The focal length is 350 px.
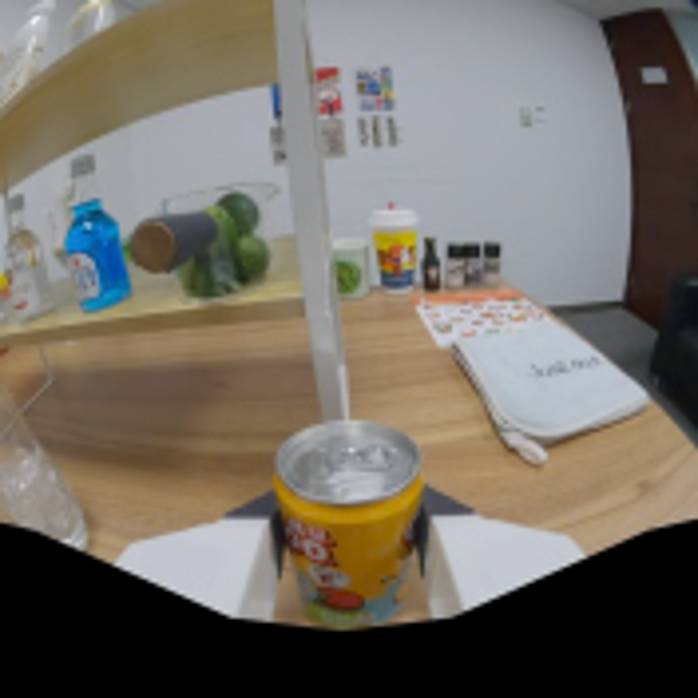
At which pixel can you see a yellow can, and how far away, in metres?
[350,517], 0.088 metres

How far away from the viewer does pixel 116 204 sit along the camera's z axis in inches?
59.62

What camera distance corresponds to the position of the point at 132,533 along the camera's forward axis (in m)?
0.20

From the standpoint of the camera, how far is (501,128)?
63.68 inches

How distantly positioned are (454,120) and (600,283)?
5.374ft

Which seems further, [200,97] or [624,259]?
[624,259]

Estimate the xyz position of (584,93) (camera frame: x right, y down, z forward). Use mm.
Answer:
(1689, -1729, 1432)

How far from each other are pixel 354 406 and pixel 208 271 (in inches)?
8.72

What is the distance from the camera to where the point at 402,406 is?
335 millimetres

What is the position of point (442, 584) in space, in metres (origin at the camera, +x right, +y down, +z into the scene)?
(0.025, 0.063, 0.073)

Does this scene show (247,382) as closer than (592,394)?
No

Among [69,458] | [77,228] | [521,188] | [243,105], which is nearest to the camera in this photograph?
[77,228]

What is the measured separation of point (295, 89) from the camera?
109mm

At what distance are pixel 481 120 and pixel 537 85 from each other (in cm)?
56.4

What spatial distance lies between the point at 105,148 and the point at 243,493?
2.03 metres

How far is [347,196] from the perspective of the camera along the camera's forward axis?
1797 mm

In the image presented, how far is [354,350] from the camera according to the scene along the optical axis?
443 millimetres

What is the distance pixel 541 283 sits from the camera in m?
2.08
